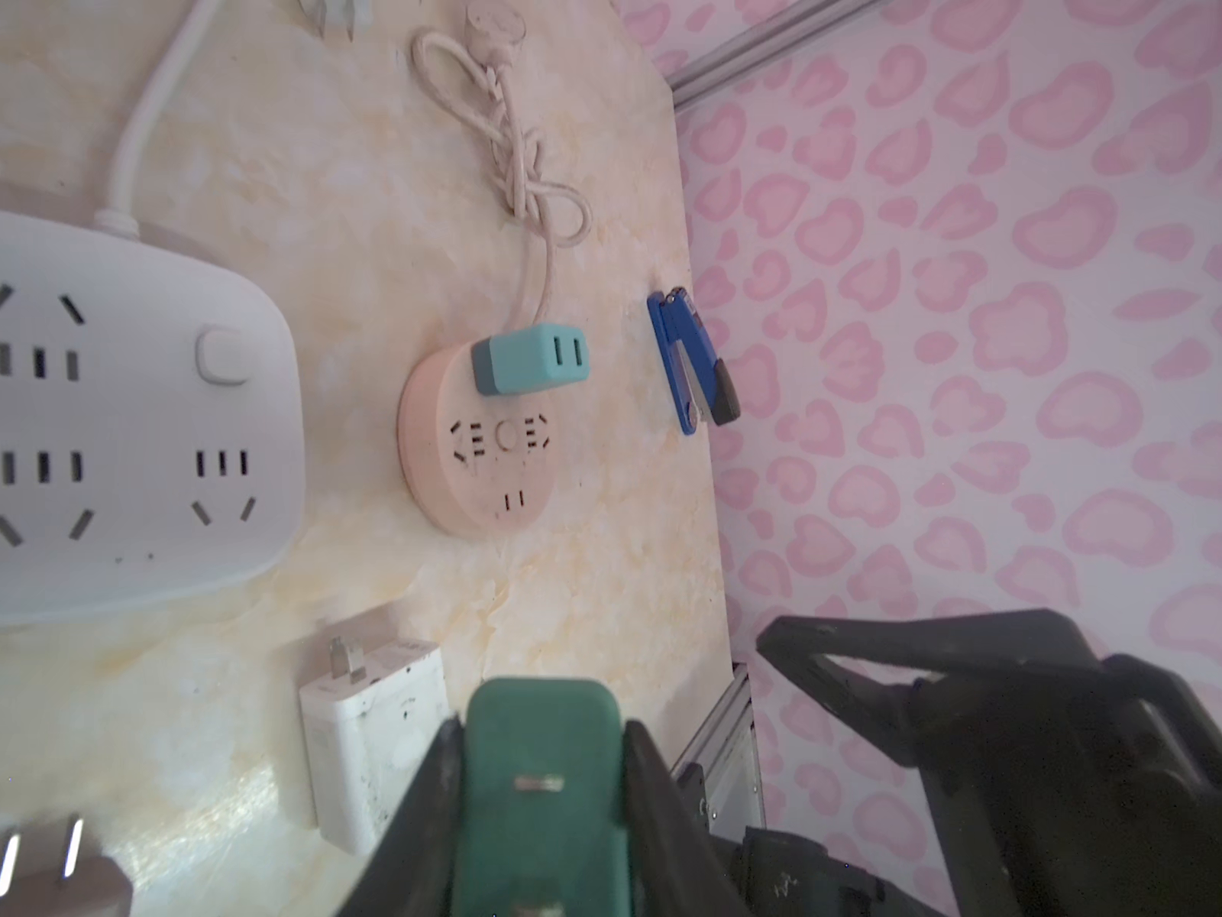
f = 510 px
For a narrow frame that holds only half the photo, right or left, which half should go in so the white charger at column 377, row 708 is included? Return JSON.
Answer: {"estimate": "left"}
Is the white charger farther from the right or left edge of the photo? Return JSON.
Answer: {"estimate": "right"}
